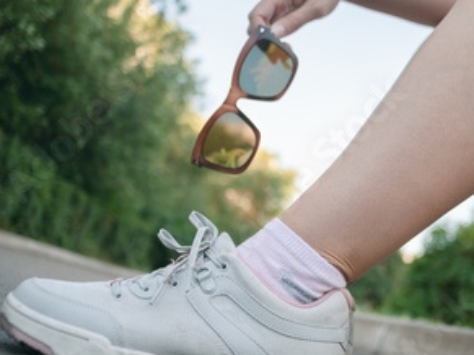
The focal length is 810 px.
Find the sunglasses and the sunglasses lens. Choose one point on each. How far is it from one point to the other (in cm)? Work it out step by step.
Sunglasses: at (250, 83), depth ≈ 78.2 cm
Sunglasses lens: at (266, 70), depth ≈ 78.4 cm
Difference in the image plane ≈ 2.0 cm
Depth difference = 78.4 - 78.2 = 0.2 cm
Straight-line distance = √(difference in the image plane² + depth difference²) = √(2.0² + 0.2²) = 2.0 cm
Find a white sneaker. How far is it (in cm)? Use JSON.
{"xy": [197, 333], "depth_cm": 58.5}
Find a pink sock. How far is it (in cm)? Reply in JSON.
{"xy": [289, 264], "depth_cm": 59.2}
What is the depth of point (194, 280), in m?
0.604
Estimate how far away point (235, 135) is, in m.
0.777
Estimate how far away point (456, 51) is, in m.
0.590
